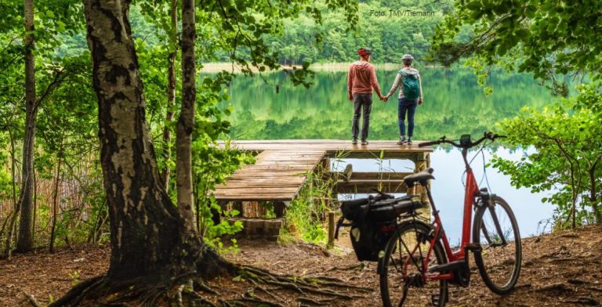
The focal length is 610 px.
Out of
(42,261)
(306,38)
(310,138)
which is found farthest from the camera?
(306,38)

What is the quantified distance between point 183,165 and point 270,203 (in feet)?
14.1

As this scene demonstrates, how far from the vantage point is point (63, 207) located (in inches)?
340

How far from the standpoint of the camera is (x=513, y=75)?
59.8 meters

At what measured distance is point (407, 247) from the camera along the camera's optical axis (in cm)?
366

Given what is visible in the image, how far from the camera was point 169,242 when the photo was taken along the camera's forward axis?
367cm

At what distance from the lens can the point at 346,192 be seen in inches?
526

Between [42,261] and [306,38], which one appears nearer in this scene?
[42,261]

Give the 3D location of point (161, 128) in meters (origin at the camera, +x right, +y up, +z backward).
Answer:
(-1.47, 0.27, -6.40)

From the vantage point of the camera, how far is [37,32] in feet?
17.0

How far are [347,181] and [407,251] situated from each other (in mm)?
8460

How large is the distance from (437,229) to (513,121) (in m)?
4.81

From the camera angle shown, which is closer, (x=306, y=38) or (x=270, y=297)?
(x=270, y=297)

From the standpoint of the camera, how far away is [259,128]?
25.2 m

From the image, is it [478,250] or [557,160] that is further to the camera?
[557,160]

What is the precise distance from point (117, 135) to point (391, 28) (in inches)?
2636

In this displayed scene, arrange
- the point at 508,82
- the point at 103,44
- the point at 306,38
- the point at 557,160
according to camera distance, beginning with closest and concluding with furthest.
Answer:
1. the point at 103,44
2. the point at 557,160
3. the point at 508,82
4. the point at 306,38

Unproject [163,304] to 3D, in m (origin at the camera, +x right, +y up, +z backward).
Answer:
(-0.80, -0.88, -3.55)

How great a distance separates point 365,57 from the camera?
10.9m

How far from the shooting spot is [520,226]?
15.3m

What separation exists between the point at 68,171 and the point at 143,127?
15.0ft

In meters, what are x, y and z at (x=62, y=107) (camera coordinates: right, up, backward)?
(-2.30, 0.44, -5.89)

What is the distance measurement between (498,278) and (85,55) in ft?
12.3
